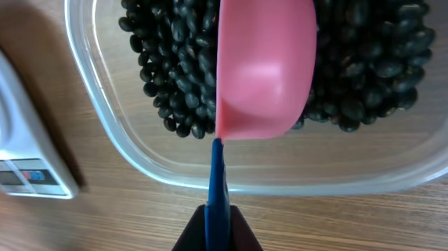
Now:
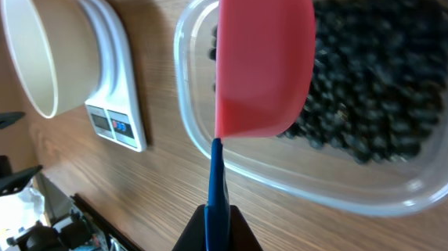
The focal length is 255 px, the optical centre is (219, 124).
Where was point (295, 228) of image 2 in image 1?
[282, 224]
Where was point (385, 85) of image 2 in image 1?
[356, 29]
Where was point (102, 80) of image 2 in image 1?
out of view
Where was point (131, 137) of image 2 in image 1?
[55, 183]
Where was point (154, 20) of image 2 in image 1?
[40, 29]
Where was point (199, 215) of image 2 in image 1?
on the gripper
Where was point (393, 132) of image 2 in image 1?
[383, 81]
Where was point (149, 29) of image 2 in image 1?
[36, 42]
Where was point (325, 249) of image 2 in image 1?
[319, 235]
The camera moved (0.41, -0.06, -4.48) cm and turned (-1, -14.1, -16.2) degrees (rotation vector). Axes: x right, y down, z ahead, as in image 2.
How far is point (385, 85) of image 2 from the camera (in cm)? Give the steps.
Same point in image 1: (356, 29)
Lens distortion: small
Corrected for the turn = (356, 29) rotated by (1, 14.1, 16.2) degrees = (481, 65)
Parallax in x = 481 - 385 = 96 px
Pixels from centre = 481 - 219 = 262 px
Depth = (focal length * move right - pixels from centre * move ahead) / parallax = (255 * 0.41 - 262 * (-4.48)) / 96 = (104.55 - (-1173.76)) / 96 = 1278.31 / 96 = 13.3 cm
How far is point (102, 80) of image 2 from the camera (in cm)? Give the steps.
Same point in image 1: out of view, so can't triangulate
Depth ~ 33.5 cm
